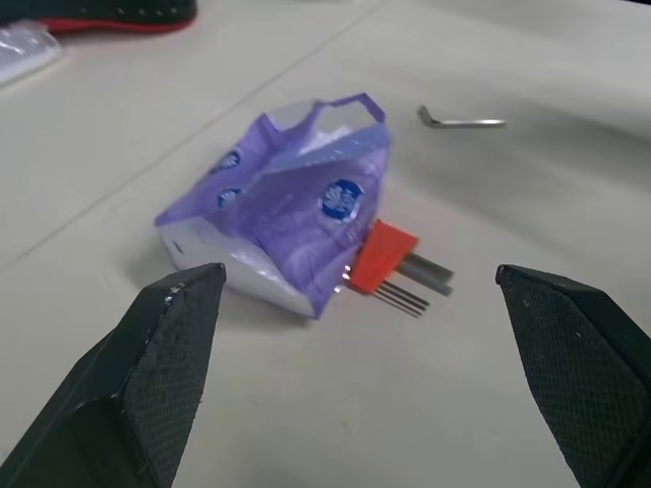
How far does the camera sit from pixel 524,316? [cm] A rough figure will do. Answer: 9cm
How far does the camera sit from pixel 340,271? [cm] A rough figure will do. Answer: 21cm
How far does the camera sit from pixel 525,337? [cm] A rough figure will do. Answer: 9cm
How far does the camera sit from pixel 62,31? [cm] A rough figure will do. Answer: 41cm
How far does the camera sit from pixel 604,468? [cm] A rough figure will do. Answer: 6cm
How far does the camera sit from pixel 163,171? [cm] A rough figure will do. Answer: 28cm
